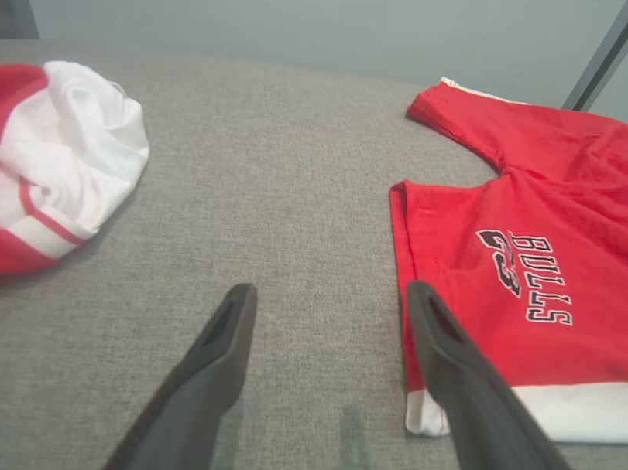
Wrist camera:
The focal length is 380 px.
The actual distance between the point at (483, 407) and the point at (588, 397) is close to 0.139 m.
Looking through the camera, the point at (483, 407) is about 0.064 m away.
The depth at the point at (493, 206) is 0.227 m.
The direct distance between the point at (195, 25) and the point at (493, 206) works out to 0.606 m.
Looking at the point at (193, 427) and the point at (475, 216), what sits nearer the lens is the point at (193, 427).
The distance between the lens and the point at (8, 256) is 0.151 m.
